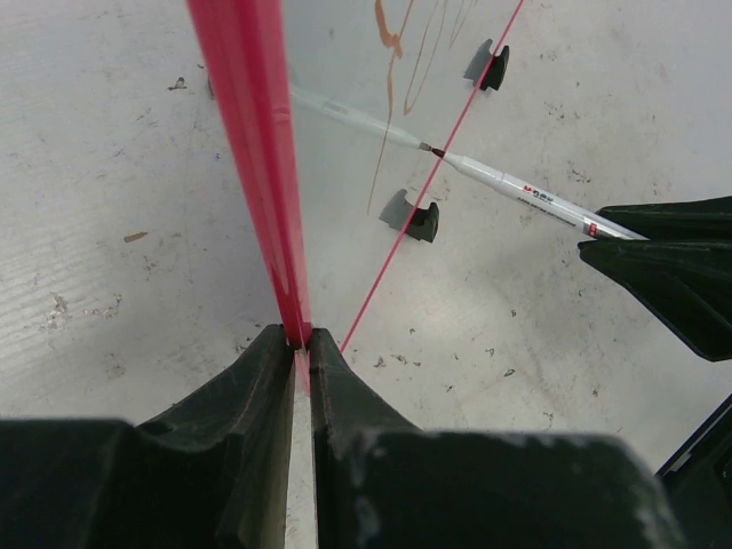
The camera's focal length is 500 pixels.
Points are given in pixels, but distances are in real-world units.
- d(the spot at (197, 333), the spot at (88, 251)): 7.1 cm
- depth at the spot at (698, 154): 53.8 cm
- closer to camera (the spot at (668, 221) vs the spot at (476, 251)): The spot at (668, 221)
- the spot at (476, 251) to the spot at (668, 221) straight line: 14.8 cm
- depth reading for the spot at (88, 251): 24.2 cm
